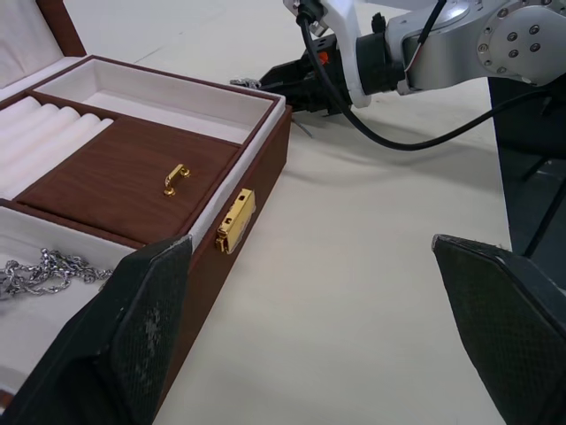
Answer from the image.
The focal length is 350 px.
[INFO] 3D distance between the spot at (x=28, y=221) and the spot at (x=402, y=129): 29.5 centimeters
[INFO] estimated 3D distance, the spot at (x=325, y=290) to the spot at (x=475, y=212): 13.5 centimeters
[INFO] the spot at (x=28, y=221) z distance from camera: 15.0 centimeters
